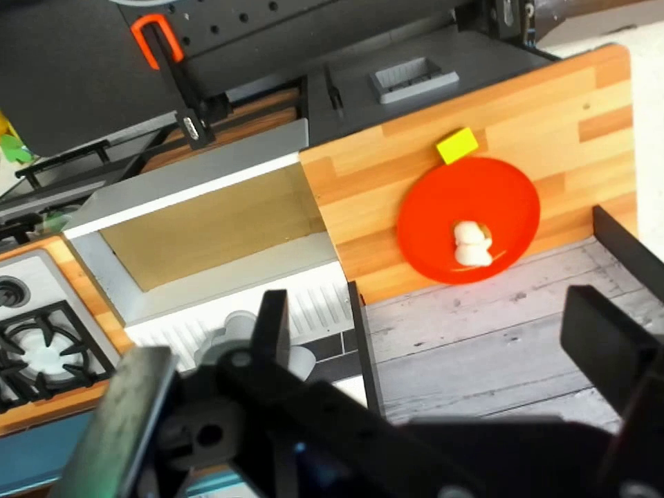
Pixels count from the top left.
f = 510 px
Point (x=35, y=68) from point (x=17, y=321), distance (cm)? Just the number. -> 39.8
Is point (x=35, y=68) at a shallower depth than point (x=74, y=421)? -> Yes.
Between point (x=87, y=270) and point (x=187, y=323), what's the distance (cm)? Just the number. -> 14.9
